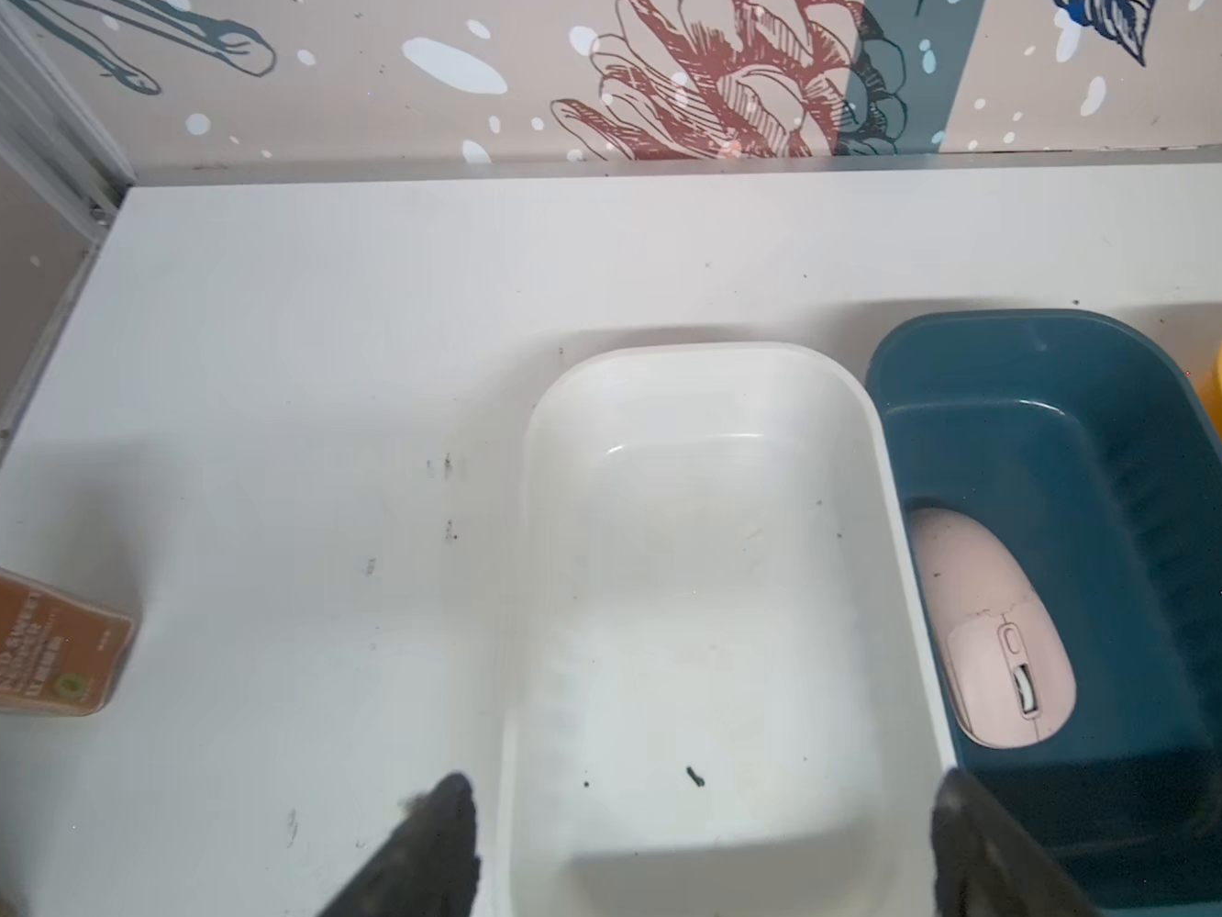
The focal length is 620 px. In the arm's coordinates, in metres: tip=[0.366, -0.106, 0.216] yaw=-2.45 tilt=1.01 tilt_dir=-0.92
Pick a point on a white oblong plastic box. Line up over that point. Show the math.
White oblong plastic box: pixel (727, 737)
Going straight down, the gripper lands at: (675, 825)
Error right in the image ≈ 0.023 m
Error up in the image ≈ 0.033 m
Image right, in the arm's axes = (cos(yaw), sin(yaw)) = (cos(-2.45), sin(-2.45)) = (-0.770, -0.638)
Image up, in the arm's axes = (-sin(yaw), cos(yaw)) = (0.638, -0.770)
Move = error right * image right + error up * image up = 0.023 * (-0.770, -0.638) + 0.033 * (0.638, -0.770) = (0.003, -0.040) m
Target = tip + move = (0.366, -0.106) + (0.003, -0.040) = (0.369, -0.146) m
Length of the move = sqrt(0.003^2 + (-0.040)^2) = 0.040 m
Lined up before moving (within 0.02 m)? 0.040 >= 0.02, so no
